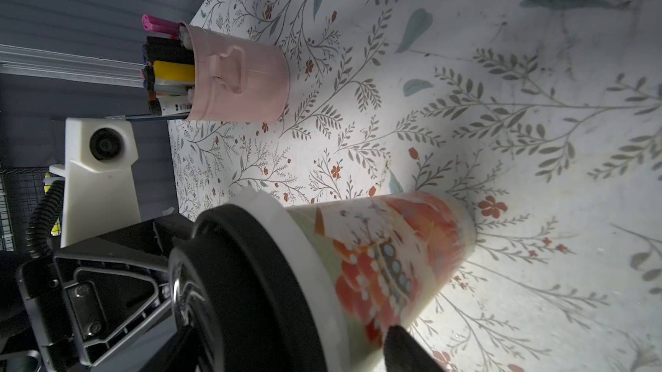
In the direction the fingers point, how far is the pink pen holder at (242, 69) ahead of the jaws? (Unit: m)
0.242
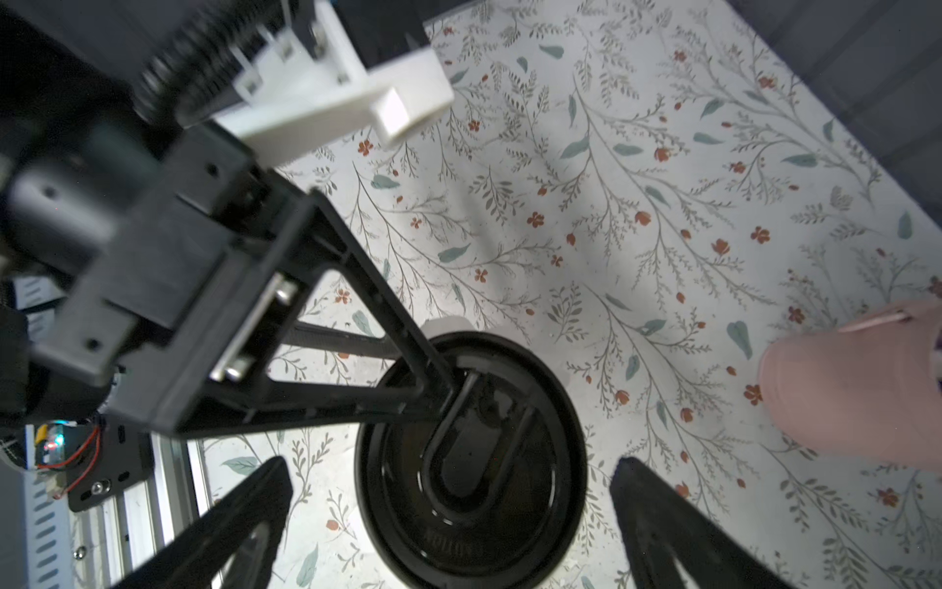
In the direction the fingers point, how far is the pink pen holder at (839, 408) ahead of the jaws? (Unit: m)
0.105
